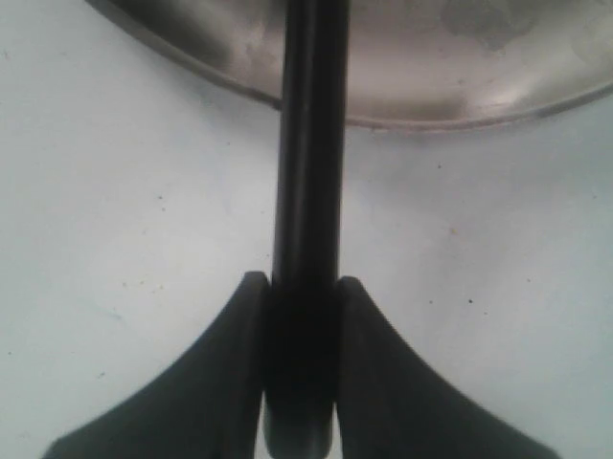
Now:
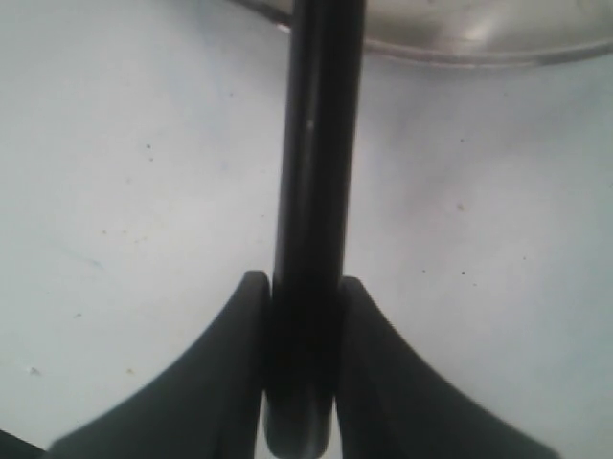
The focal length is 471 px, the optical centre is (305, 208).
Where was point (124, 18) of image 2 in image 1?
[138, 108]
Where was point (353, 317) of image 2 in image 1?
on the gripper
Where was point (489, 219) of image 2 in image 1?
[481, 252]
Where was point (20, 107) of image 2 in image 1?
[57, 189]
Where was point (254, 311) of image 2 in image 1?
on the gripper
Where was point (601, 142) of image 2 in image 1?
[568, 168]
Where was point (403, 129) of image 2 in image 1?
[382, 174]
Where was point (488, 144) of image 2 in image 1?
[462, 181]
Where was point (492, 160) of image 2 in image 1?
[469, 194]
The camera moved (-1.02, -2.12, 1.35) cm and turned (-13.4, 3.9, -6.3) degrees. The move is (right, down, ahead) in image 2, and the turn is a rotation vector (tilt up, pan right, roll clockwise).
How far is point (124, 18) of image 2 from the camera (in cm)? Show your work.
In image 1: (138, 108)
Lens distortion: small
Without the rotation = (138, 108) rotated by (13.4, -3.9, 6.3) degrees = (104, -43)
Disparity in y = -43 − 18 = -61 px
Pixels from centre = -43 − 208 = -251 px
Depth = (focal length × move down − pixels from centre × move ahead) ÷ disparity = (471 × (-2.12) − (-251) × 1.35) ÷ (-61) = (-998.52 − (-338.85)) ÷ (-61) = -659.67 ÷ (-61) = 10.8 cm
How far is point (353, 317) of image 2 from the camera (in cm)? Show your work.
In image 1: it moves with the camera, so can't triangulate
Estimated depth ≈ 10.4 cm
